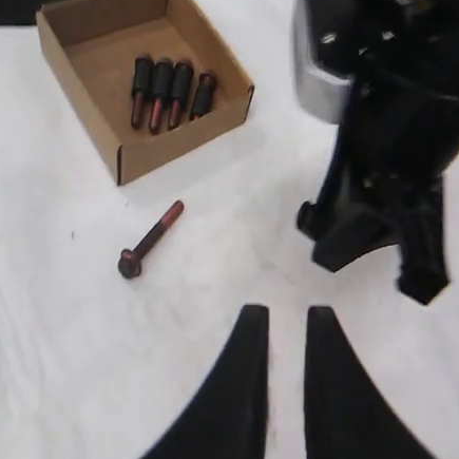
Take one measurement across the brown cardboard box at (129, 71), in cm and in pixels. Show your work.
Actual size ≈ 14.4 cm
Opposite edges: (72, 103), (212, 26)
Size in pixels = √((212 - 72)² + (103 - 26)²) = 160 px
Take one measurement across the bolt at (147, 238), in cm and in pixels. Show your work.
Actual size ≈ 5.5 cm
Opposite edges: (122, 275), (165, 213)
Size in pixels = √((165 - 122)² + (275 - 213)²) = 75 px
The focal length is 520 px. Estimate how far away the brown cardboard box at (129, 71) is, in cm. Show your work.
Distance from the camera = focal length · actual size / size in pixels = 520 · 14.4 / 160 = 46.8 cm
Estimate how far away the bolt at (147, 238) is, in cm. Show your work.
Distance from the camera = focal length · actual size / size in pixels = 520 · 5.5 / 75 = 38.1 cm
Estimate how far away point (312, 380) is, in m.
0.100
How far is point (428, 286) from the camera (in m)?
0.247
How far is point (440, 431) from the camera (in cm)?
35.2
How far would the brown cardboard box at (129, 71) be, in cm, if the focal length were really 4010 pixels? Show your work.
Distance from the camera = focal length · actual size / size in pixels = 4010 · 14.4 / 160 = 360.9 cm
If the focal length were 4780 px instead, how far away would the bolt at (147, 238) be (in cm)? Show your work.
Distance from the camera = focal length · actual size / size in pixels = 4780 · 5.5 / 75 = 350.5 cm
